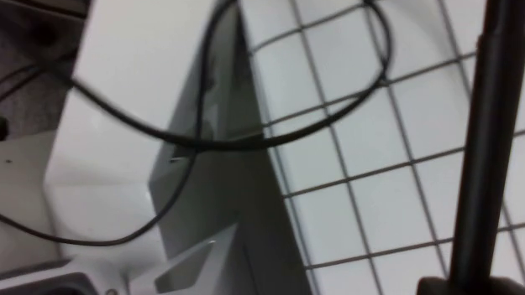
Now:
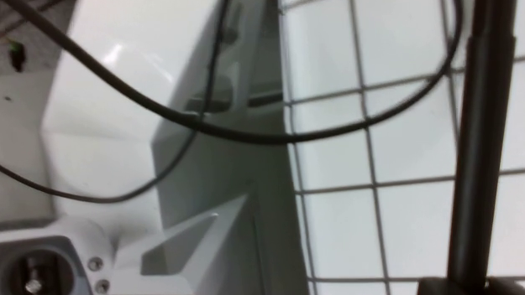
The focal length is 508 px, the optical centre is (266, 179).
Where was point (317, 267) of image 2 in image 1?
[312, 255]
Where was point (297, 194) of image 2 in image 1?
[286, 198]
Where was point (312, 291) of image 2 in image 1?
[310, 277]
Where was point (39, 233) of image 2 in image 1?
[58, 273]
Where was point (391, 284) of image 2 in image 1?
[372, 257]
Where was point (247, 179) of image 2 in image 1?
[234, 209]
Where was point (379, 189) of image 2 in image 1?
[351, 182]
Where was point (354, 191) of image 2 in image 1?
[331, 187]
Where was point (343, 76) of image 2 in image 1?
[307, 95]
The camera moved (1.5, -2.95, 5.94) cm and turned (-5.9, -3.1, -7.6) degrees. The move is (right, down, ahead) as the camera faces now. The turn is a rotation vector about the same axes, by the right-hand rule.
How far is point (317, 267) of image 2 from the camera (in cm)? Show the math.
Same point in image 1: (312, 255)
Lens distortion: small
With the camera's turn undone = (312, 255) rotated by (5.9, 3.1, 7.6) degrees = (332, 210)
Parallax in y = 210 − 267 = -57 px
Pixels from centre = 210 − 179 = 31 px
Depth = (focal length × move down − pixels from centre × move ahead) ÷ parallax = (508 × (-2.95) − 31 × 5.94) ÷ (-57) = (-1498.6 − 184.14) ÷ (-57) = -1682.74 ÷ (-57) = 29.5 cm
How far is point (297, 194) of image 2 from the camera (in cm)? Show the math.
Same point in image 1: (286, 198)
Lens distortion: small
With the camera's turn undone = (286, 198) rotated by (5.9, 3.1, 7.6) degrees = (314, 150)
Parallax in y = 150 − 194 = -44 px
Pixels from centre = 150 − 179 = -29 px
Depth = (focal length × move down − pixels from centre × move ahead) ÷ parallax = (508 × (-2.95) − (-29) × 5.94) ÷ (-44) = (-1498.6 − (-172.26)) ÷ (-44) = -1326.34 ÷ (-44) = 30.1 cm
